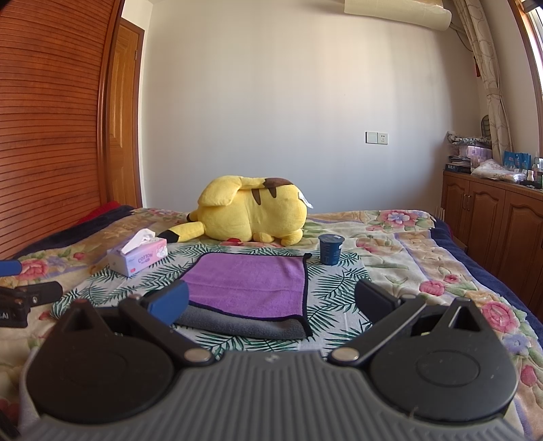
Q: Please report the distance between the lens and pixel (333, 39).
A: Around 138 centimeters.
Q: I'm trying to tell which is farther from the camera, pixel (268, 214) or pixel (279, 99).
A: Pixel (279, 99).
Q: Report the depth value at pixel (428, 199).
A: Around 158 centimeters.
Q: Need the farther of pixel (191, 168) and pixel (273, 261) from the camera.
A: Pixel (191, 168).
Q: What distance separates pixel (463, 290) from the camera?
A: Around 44 centimeters.
